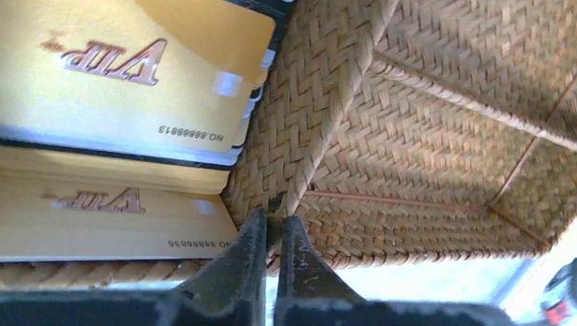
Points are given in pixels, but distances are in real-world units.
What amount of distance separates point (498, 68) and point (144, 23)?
0.193 meters

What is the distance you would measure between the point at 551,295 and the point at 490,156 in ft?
1.365

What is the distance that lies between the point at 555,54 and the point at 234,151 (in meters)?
0.211

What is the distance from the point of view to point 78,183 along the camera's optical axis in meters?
0.147

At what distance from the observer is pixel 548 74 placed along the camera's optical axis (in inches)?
9.86

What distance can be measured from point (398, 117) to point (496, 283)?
0.341 metres

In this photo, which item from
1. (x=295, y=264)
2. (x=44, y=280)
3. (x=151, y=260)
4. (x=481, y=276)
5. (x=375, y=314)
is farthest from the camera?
(x=481, y=276)

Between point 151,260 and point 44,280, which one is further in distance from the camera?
point 151,260

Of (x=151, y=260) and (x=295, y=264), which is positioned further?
(x=151, y=260)

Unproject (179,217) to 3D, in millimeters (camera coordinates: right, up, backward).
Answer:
(-42, -21, -156)

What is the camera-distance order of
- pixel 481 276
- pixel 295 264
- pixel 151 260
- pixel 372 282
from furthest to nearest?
pixel 481 276 > pixel 372 282 > pixel 151 260 > pixel 295 264

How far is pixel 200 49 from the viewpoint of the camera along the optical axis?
14.1 cm

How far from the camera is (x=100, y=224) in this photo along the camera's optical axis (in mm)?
138

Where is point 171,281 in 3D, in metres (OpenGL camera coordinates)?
(-0.039, -0.040, -0.135)

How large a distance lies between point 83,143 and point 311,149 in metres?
0.079

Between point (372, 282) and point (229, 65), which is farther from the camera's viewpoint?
point (372, 282)

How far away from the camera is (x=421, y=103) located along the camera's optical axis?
217mm

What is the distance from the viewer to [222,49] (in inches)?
5.71

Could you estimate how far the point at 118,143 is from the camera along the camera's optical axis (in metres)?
0.146

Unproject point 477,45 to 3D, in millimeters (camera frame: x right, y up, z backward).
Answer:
(100, 62, -213)

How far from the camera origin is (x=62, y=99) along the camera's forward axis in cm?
13.1

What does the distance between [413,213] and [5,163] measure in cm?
20.5

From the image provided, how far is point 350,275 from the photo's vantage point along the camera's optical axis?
30.1cm
